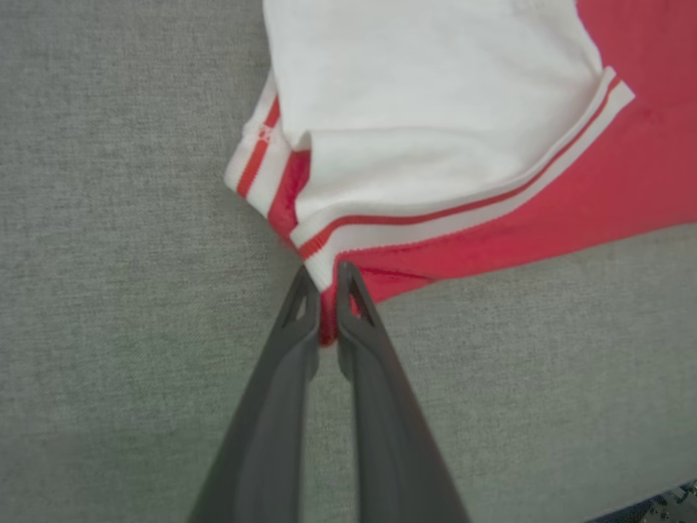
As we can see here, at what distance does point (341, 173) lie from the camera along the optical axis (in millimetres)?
114

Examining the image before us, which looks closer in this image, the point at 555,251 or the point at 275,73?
the point at 275,73

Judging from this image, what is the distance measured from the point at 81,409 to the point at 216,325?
0.051 metres

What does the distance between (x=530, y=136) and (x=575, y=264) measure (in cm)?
5.5

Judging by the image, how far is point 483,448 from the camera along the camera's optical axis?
0.143 m

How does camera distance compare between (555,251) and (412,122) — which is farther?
(555,251)

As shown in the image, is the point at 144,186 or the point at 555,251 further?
the point at 555,251

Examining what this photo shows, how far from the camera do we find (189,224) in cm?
11.6

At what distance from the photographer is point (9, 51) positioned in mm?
103

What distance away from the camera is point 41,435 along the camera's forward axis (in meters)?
0.105

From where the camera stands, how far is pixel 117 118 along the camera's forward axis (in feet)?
0.363

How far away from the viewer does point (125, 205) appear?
0.111m

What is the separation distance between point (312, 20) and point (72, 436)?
0.165m

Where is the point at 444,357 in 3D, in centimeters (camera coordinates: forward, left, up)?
(13.8, -3.6, -3.6)

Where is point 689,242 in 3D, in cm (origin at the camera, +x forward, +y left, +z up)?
(16.6, -15.3, 0.9)

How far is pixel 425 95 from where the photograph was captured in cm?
13.1

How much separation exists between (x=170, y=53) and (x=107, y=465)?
0.469 ft

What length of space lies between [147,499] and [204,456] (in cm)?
2.4

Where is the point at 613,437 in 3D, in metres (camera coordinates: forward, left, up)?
(0.160, -0.114, -0.076)

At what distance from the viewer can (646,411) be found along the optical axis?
16.4 centimetres

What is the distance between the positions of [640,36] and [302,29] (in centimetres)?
15.7
